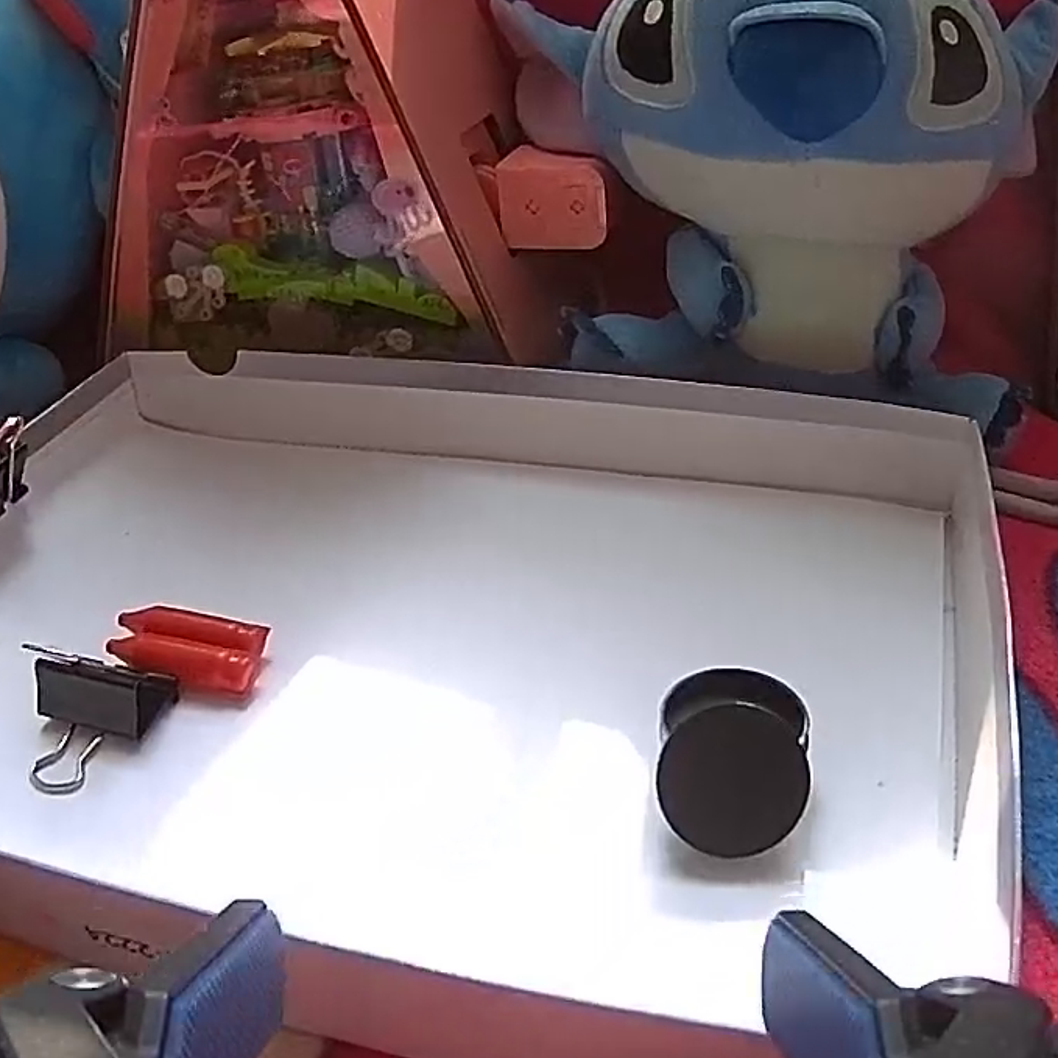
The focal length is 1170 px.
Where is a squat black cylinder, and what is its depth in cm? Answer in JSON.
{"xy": [731, 759], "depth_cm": 24.1}
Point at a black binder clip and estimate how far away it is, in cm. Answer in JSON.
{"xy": [100, 705], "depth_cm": 27.5}
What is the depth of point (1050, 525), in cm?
34.6
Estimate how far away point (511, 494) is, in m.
0.365
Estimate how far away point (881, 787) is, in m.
0.260
